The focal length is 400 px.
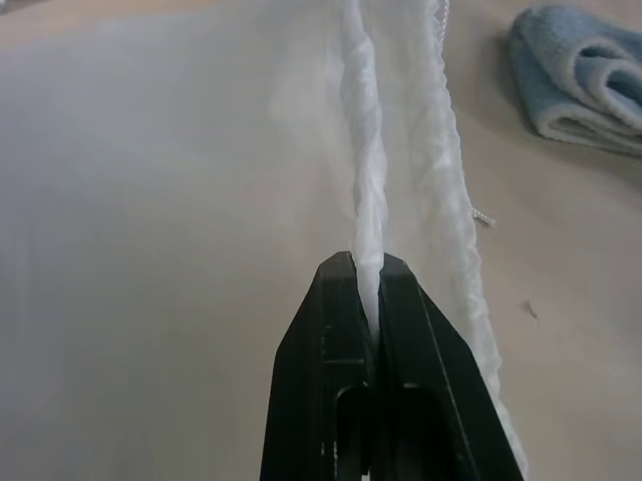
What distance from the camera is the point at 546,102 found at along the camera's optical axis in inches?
9.10

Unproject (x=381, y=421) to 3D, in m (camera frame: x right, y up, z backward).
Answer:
(0.009, -0.028, -0.062)

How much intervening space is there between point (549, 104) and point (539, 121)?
0.01 metres

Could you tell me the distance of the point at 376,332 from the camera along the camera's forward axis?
67 millimetres

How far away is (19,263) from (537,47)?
287 millimetres

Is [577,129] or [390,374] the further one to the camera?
[577,129]

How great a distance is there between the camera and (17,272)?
140 millimetres

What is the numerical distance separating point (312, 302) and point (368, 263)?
1.4cm

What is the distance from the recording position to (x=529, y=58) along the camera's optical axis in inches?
9.67

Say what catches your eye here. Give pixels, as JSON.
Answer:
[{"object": "fabric", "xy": [366, 200]}]

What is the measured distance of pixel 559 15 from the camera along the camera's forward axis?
0.787ft

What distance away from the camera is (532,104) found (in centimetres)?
23.9

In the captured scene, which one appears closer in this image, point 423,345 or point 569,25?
point 423,345

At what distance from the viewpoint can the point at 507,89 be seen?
26.7 centimetres

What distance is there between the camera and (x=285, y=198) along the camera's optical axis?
17.5 centimetres

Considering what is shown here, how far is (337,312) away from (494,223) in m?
0.15

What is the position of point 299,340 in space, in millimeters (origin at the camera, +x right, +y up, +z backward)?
(-4, -16, -65)
